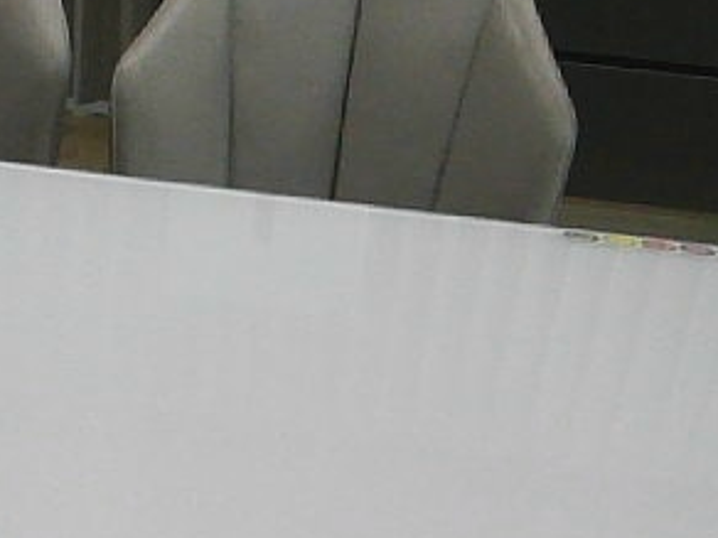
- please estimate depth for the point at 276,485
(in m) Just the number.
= 0.506
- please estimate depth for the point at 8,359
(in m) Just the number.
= 0.583
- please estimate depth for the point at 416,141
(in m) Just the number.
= 1.248
